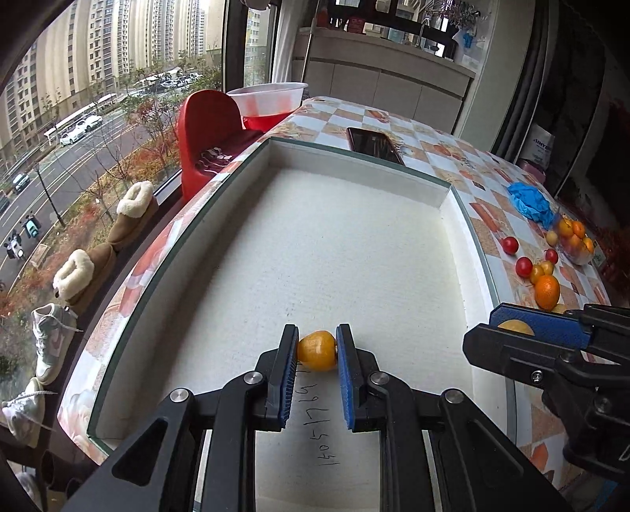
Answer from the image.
**Camera distance of the small orange-yellow fruit seen at column 317, row 351 (inches)? Round it.**
4

**hey which is further back, the white tray seen at column 354, row 166 or the red chair seen at column 209, row 130**
red chair

**What's the as-the-crow-flies distance from the plastic basin seen at column 268, row 99 to the small orange-yellow fruit seen at column 317, row 351 (inches)? Round it.**
42

**Tell which is farther away: point column 258, row 201 or point column 295, row 282.**
point column 258, row 201

**If I'm looking through this camera, how far away is the plastic basin seen at column 268, row 99 (inches)? Round it.**
33

**What's the camera's distance to point column 226, row 209 (inches)? Round it.**
7

